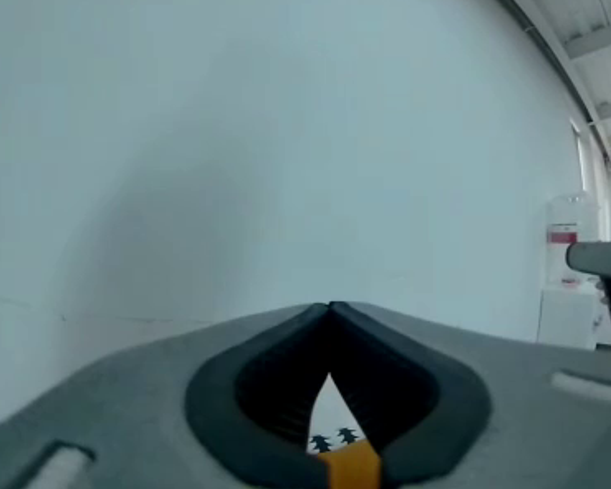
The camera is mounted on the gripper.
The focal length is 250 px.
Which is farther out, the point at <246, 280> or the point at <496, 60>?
The point at <496, 60>
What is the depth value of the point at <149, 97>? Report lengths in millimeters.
Roughly 345 millimetres
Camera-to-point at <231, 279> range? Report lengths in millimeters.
Roughly 436 millimetres
